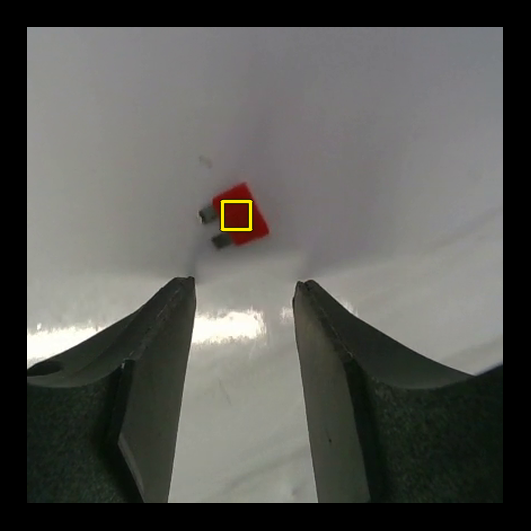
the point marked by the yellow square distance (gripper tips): 24 millimetres
